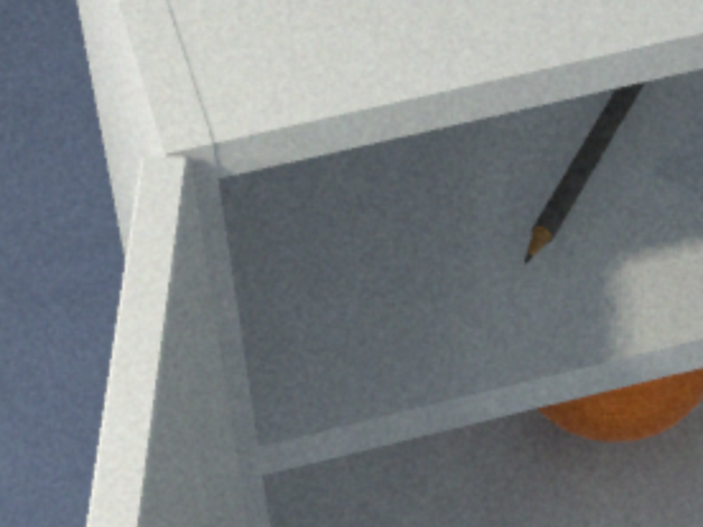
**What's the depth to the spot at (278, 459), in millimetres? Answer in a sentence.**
The depth is 932 mm.

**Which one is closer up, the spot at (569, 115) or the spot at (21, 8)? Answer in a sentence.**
The spot at (569, 115) is the nearer one.

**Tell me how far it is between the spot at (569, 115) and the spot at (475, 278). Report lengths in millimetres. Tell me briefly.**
Roughly 86 mm in a straight line.

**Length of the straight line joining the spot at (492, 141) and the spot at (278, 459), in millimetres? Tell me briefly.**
Straight line: 155 mm.

